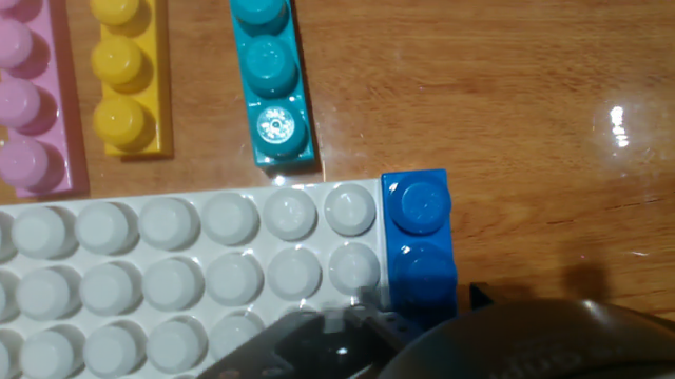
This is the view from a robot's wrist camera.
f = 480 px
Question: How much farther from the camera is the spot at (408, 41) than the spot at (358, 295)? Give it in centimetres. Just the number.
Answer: 4.4

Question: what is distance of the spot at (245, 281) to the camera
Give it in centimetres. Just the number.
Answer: 24.3

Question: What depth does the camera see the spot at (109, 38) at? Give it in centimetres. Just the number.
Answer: 24.9

